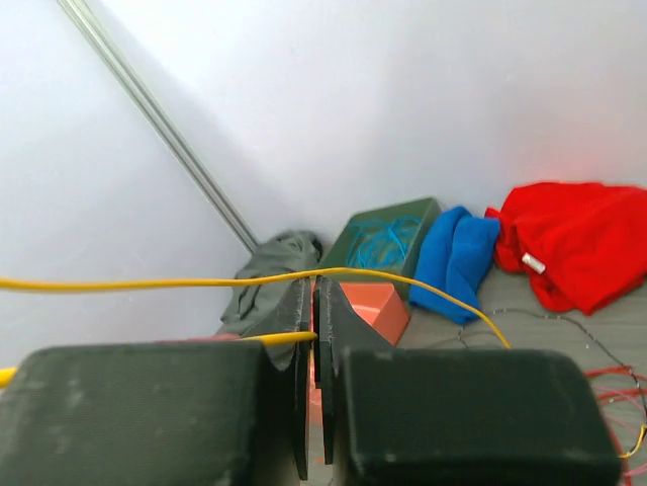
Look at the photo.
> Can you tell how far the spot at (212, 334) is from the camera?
From where the picture was taken, the spot at (212, 334) is about 91cm away.
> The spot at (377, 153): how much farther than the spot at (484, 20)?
The spot at (377, 153) is more remote from the camera than the spot at (484, 20) by 20cm.
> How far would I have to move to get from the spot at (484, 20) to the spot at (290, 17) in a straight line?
Measured point to point, the spot at (484, 20) and the spot at (290, 17) are 28cm apart.
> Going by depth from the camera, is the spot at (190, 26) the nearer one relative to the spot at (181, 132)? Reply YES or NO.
YES
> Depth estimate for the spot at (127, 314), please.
The distance between the camera and the spot at (127, 314) comes out to 78cm.
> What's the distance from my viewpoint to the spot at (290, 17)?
Measured from the camera, the spot at (290, 17) is 60cm away.
